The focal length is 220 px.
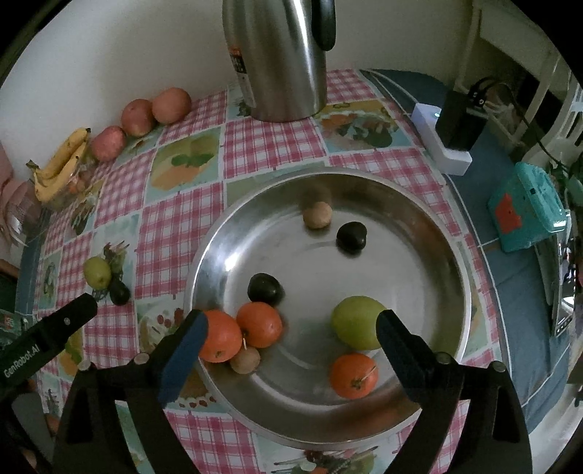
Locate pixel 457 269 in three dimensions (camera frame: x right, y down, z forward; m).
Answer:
(0.136, 0.015, 0.145)

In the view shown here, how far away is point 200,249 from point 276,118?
20.6cm

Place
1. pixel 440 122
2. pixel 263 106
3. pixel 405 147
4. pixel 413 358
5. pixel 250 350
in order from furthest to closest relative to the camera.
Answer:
pixel 263 106, pixel 405 147, pixel 440 122, pixel 250 350, pixel 413 358

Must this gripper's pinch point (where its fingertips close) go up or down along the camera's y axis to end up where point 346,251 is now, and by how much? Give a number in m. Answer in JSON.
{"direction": "up", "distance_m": 0.036}

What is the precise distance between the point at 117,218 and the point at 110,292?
4.79 inches

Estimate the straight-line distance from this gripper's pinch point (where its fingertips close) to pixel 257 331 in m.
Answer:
0.04

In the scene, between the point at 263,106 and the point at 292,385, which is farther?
the point at 263,106

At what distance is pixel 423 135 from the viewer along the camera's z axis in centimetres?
22.8

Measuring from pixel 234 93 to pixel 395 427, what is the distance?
1.624 feet

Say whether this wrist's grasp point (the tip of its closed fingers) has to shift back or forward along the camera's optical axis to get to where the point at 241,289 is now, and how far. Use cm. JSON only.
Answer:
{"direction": "forward", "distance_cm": 6.3}

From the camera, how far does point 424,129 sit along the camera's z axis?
0.22m

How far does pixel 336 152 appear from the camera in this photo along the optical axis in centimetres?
23.4

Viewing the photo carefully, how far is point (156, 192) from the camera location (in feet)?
0.82

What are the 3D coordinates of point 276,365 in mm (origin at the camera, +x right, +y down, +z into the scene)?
(-12, 94, 166)

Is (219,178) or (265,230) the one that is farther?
(219,178)

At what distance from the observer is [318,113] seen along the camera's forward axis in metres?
0.27

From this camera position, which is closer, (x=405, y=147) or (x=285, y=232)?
(x=285, y=232)

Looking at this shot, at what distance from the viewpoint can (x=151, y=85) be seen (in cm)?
27.4

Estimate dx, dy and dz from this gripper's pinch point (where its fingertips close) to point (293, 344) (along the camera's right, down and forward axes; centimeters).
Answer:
(0.1, 4.0, 4.3)

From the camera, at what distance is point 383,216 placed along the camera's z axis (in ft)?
0.63

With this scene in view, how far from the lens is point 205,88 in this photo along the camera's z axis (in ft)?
1.05

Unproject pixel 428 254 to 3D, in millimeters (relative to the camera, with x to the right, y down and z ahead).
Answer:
(121, 3, 169)

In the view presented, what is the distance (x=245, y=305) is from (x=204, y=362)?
56mm

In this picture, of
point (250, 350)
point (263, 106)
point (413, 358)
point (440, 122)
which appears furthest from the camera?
point (263, 106)

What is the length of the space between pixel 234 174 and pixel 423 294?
23.2cm

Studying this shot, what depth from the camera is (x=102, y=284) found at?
19.5 centimetres

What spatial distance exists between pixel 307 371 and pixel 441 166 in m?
0.26
